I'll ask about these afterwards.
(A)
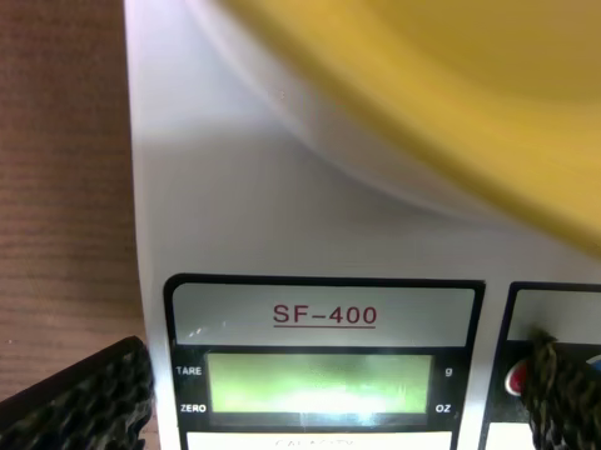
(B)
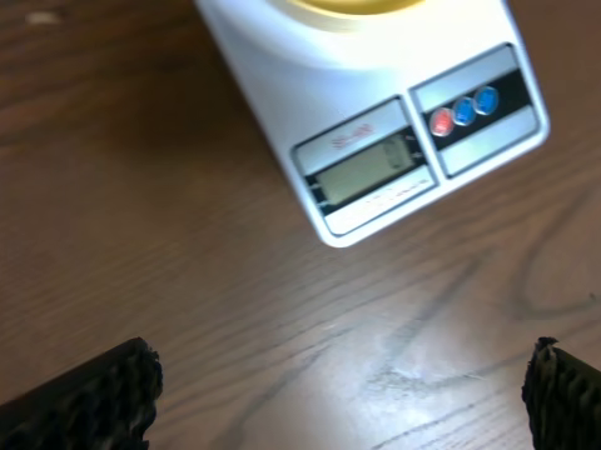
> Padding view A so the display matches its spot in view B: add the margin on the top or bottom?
bottom
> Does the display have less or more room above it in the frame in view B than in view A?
less
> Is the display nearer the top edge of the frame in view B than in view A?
yes
